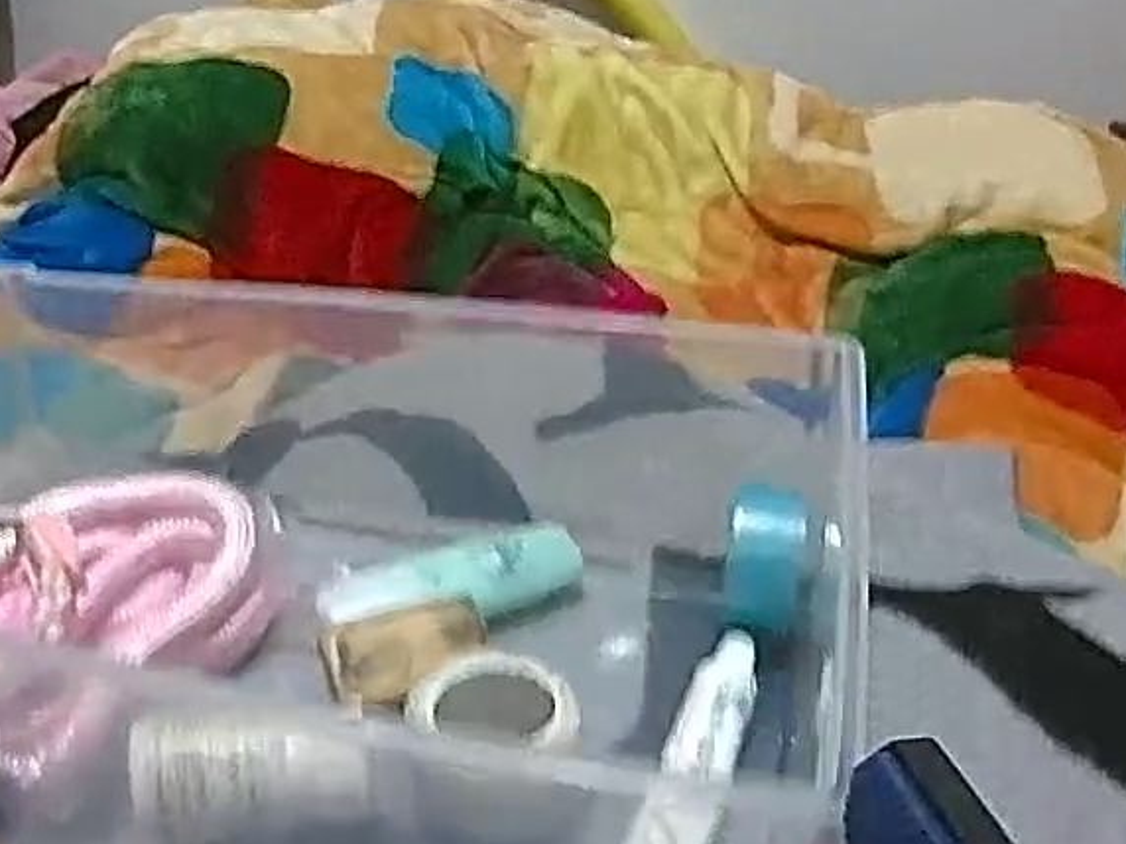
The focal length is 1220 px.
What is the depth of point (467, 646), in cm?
29.4
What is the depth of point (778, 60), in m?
1.637
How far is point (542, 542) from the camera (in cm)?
32.6
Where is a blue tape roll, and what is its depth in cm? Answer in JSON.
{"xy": [770, 563], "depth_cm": 28.7}
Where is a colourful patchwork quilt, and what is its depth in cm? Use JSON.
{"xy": [1042, 298], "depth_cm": 63.3}
